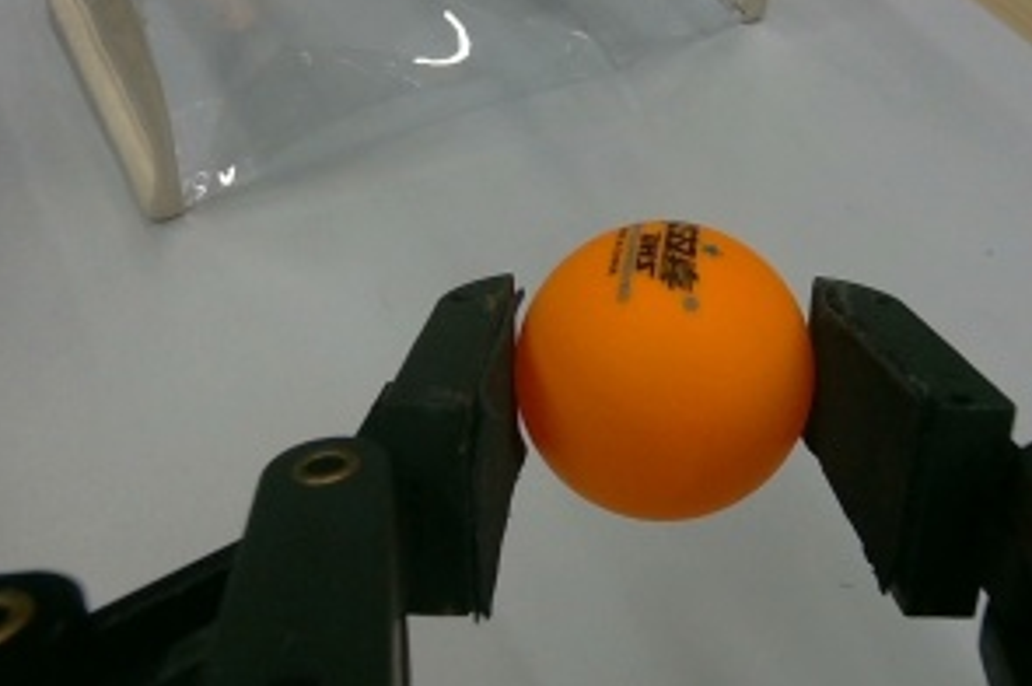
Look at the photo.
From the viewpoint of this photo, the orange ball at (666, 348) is 8 centimeters away.
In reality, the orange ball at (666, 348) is 3 centimeters wide.
